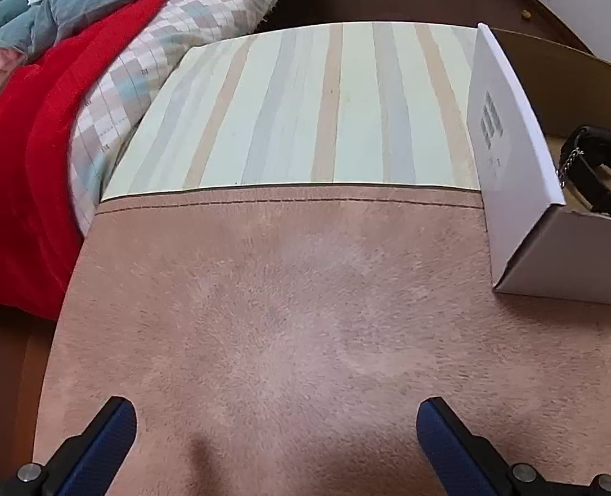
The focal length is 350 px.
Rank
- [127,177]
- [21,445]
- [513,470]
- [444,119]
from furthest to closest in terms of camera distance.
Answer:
[21,445] > [127,177] > [444,119] > [513,470]

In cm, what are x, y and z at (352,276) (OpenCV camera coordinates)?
(2.2, 1.3, 16.1)

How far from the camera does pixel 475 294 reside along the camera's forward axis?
14.6 cm

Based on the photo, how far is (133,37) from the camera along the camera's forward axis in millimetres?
299

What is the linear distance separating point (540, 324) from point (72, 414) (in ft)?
0.838

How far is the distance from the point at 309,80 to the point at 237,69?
0.073m

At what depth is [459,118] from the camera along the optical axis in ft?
0.657

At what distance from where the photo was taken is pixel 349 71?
24.1 centimetres

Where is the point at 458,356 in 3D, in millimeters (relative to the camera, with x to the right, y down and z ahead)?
(68, 45, 134)

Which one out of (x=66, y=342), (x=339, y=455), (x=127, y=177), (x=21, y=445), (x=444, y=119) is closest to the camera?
(x=339, y=455)

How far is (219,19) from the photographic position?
0.356m

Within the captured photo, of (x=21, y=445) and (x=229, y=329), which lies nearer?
(x=229, y=329)

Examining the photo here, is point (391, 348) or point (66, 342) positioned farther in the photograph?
point (66, 342)

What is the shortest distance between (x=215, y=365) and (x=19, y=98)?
388mm

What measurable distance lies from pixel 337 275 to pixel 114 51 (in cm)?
32.0

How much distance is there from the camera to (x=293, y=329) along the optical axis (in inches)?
6.05

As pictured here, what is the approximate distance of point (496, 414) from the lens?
11.9cm

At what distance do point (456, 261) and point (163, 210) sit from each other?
0.172 metres

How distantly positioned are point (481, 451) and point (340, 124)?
0.194 m

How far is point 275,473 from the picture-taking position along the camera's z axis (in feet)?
0.403

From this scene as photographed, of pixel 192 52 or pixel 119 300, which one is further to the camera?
pixel 192 52

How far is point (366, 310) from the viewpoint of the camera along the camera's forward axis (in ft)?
0.499

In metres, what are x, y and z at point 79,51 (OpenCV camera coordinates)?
(-0.239, -0.232, 0.276)
